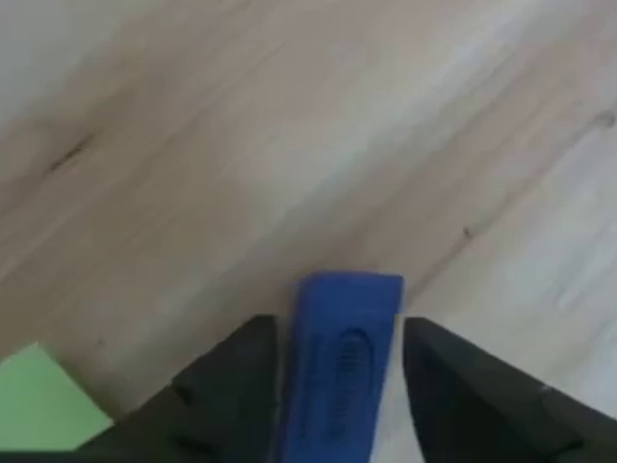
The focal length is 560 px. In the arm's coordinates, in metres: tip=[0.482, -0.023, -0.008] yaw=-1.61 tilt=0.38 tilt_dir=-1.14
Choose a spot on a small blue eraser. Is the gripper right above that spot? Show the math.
Small blue eraser: at (335, 357)
Going straight down, the gripper lands at: (342, 337)
Offset right in the image: about -0.005 m
Offset up in the image: about 0.000 m
Image right, in the arm's axes = (cos(yaw), sin(yaw)) = (cos(-1.61), sin(-1.61)) = (-0.039, -0.999)
Image up, in the arm's axes = (-sin(yaw), cos(yaw)) = (0.999, -0.039)
Move = offset right * image right + offset up * image up = -0.005 * (-0.039, -0.999) + 0.000 * (0.999, -0.039) = (0.000, 0.005) m
Goal = tip + move = (0.482, -0.023) + (0.000, 0.005) = (0.482, -0.018) m
Distance to move = sqrt(0.000^2 + 0.005^2) = 0.005 m
Lined up (within 0.02 m)? 0.005 < 0.02, so yes
